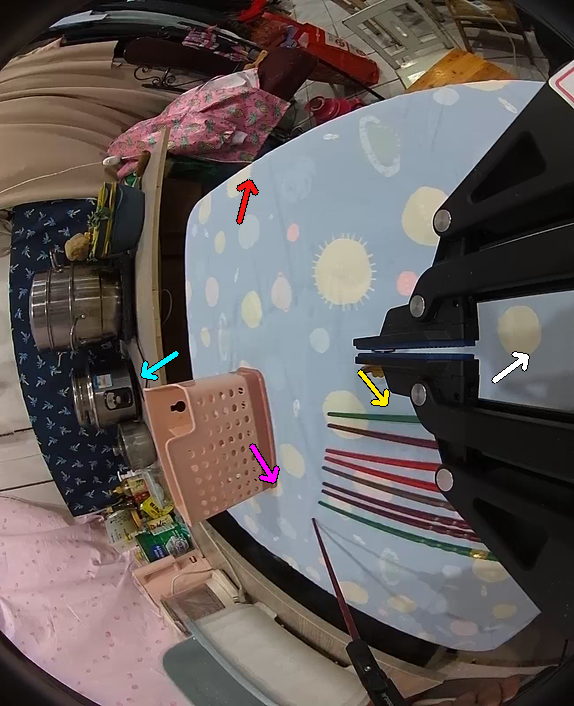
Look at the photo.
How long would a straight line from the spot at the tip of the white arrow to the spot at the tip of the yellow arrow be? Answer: 0.129 m
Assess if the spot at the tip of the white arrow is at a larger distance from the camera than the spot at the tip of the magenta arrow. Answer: No
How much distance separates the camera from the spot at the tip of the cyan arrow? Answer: 0.770 m
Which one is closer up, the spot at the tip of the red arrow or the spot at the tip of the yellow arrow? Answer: The spot at the tip of the yellow arrow
